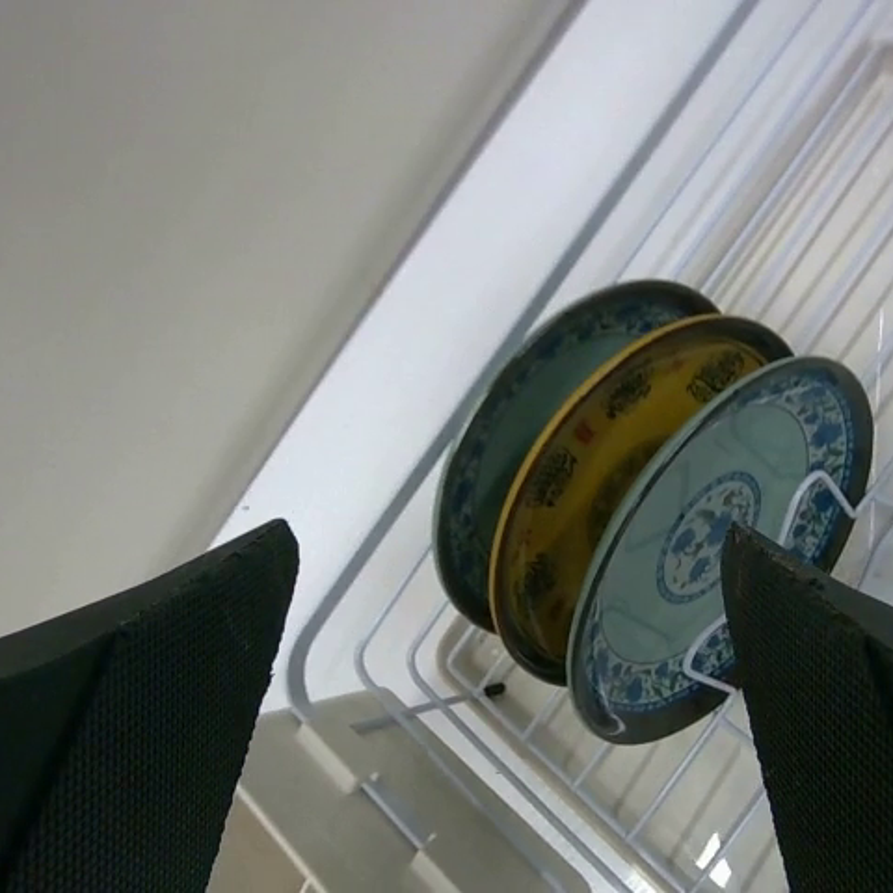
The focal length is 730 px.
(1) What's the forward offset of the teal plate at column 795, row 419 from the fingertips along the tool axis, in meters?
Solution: around 0.084m
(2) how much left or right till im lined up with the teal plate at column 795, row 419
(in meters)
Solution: right 0.094m
